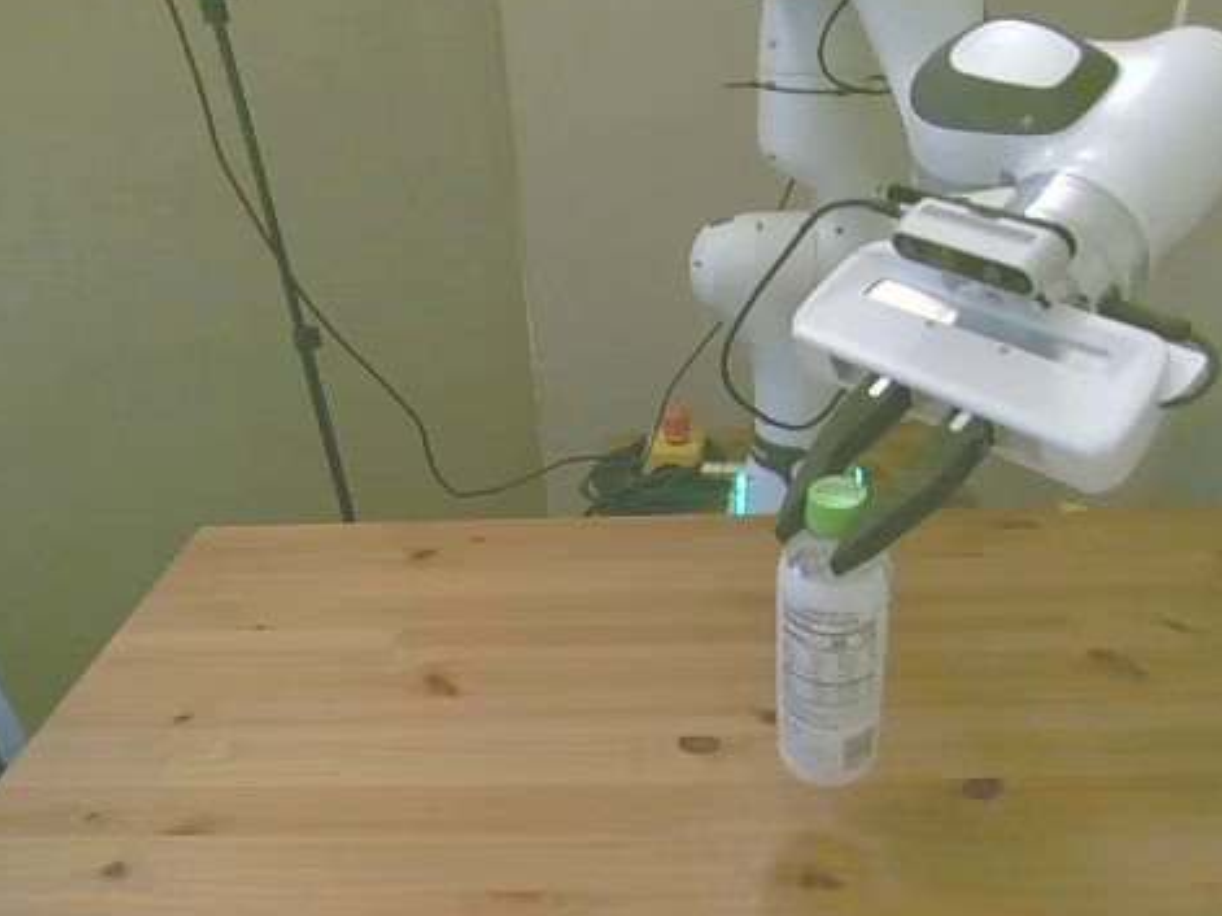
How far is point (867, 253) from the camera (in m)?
0.56
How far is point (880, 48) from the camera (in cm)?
71.1
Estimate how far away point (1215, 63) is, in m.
0.51
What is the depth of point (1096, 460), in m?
0.45
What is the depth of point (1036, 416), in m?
0.47
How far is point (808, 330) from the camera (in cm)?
55.9
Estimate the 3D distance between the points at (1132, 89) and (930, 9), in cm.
22.7
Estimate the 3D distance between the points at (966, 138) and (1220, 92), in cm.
12.2
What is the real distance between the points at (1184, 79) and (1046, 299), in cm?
13.5
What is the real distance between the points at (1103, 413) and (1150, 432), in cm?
3.0
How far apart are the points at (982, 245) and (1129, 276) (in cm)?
7.3
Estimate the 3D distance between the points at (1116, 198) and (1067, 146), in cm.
4.5
